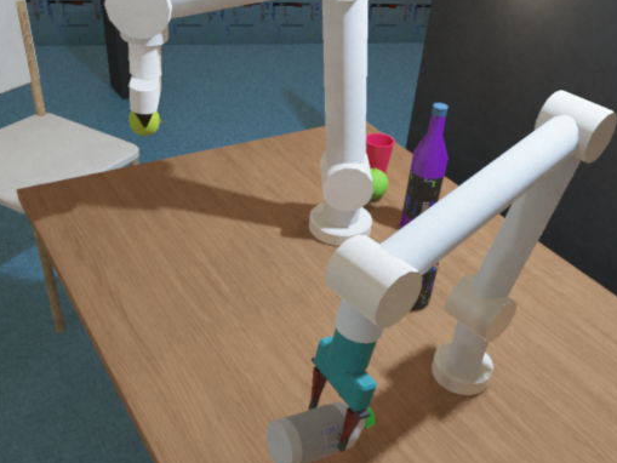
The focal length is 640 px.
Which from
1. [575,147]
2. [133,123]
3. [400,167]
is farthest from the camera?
[400,167]

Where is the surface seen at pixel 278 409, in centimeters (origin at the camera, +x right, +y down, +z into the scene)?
(-4.9, 28.7, 103.4)

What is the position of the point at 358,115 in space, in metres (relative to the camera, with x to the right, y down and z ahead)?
(0.098, -0.227, 1.276)

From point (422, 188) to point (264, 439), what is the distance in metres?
0.67

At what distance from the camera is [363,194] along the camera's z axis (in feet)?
4.43

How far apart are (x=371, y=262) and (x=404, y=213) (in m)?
0.76

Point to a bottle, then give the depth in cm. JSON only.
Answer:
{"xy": [427, 169], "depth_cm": 137.5}

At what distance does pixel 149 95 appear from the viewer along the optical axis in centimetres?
120.3

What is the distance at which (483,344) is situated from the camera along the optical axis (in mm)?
1043

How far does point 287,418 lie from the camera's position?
0.84m

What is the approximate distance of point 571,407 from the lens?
1.07m

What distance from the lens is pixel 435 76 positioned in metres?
1.95

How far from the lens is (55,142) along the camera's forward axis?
202.0cm

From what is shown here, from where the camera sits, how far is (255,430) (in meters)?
1.00

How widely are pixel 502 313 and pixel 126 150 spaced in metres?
1.38

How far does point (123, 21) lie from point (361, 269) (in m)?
0.69

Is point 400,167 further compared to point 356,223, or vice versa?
point 400,167

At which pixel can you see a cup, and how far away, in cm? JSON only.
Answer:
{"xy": [378, 150], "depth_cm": 158.4}
